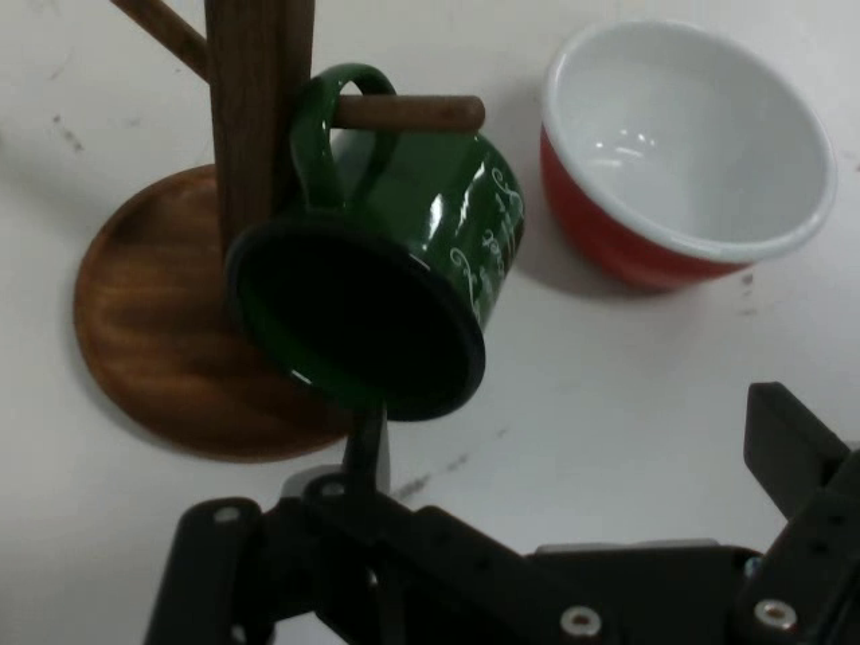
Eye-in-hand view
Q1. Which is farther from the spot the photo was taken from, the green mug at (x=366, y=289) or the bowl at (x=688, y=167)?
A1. The bowl.

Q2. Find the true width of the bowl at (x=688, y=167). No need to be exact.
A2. 0.14 metres.

